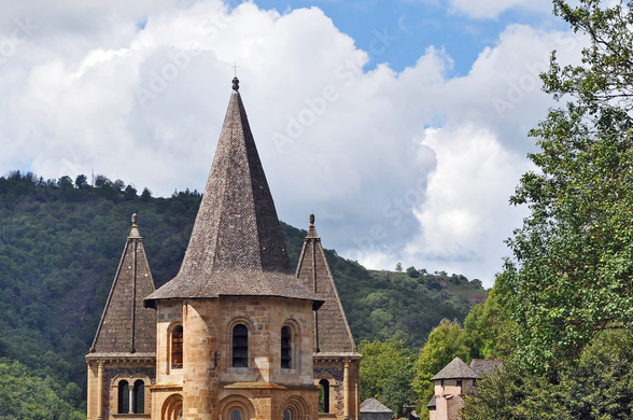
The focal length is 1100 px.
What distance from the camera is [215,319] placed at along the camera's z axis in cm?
3793

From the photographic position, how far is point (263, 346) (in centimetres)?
3809

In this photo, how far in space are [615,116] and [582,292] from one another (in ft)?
13.6

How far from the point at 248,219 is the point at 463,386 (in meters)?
43.3

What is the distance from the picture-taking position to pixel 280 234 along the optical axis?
4092cm

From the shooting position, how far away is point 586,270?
20.6 meters

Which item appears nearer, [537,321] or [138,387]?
[537,321]

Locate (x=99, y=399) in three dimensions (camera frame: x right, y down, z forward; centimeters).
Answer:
(-1010, 879, 5067)

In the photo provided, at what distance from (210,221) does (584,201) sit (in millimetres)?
21294

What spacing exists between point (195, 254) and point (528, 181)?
1956cm

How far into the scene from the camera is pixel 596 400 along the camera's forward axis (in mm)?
46987

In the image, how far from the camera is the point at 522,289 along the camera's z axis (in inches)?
855

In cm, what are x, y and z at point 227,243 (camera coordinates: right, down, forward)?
(-318, 121, 3937)

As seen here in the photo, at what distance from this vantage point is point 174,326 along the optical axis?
38864mm

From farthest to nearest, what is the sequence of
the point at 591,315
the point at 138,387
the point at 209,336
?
1. the point at 138,387
2. the point at 209,336
3. the point at 591,315

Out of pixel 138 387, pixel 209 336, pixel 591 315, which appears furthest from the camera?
pixel 138 387

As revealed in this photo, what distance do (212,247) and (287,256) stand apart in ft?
10.3

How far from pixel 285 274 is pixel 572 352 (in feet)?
62.4

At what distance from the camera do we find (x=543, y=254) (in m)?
21.4

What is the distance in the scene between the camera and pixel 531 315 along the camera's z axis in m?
20.9

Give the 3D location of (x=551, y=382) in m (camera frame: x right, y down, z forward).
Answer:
(10.33, 7.61, 48.84)

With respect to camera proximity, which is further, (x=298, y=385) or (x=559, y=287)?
(x=298, y=385)

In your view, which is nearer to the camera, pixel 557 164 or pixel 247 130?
pixel 557 164
